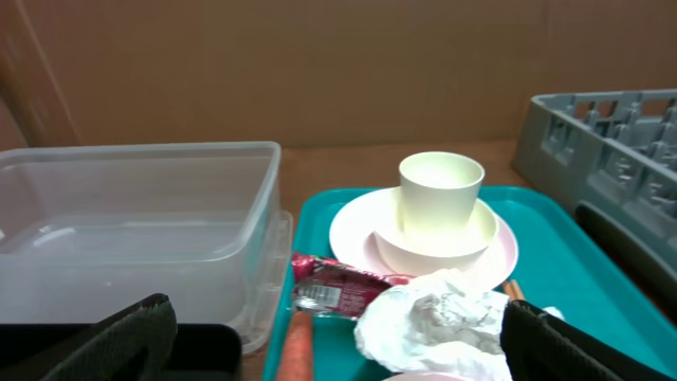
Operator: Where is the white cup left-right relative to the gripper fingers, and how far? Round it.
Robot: 0.10 m right.
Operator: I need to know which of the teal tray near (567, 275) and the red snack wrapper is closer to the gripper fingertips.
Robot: The red snack wrapper.
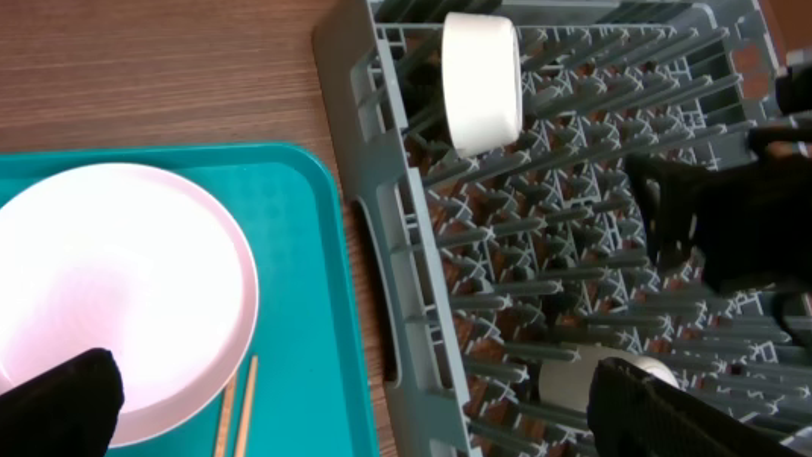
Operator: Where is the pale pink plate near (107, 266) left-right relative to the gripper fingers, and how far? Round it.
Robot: 0.17 m left.
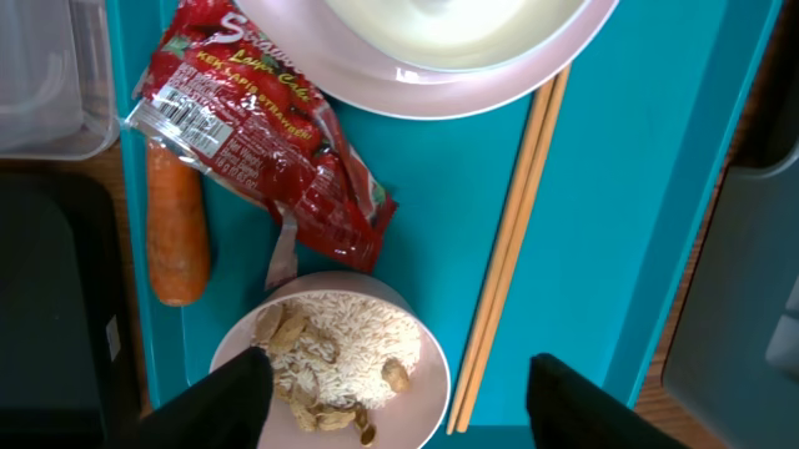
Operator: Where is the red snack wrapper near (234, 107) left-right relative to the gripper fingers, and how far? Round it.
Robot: 0.07 m left.
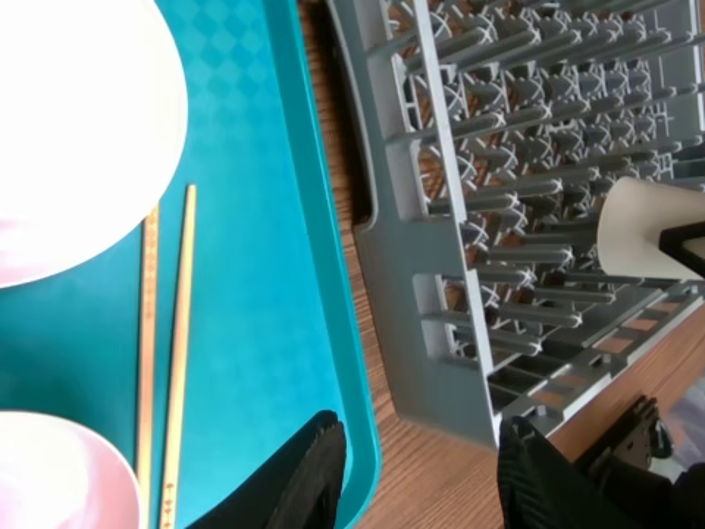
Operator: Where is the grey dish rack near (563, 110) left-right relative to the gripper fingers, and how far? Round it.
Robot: 0.13 m right.
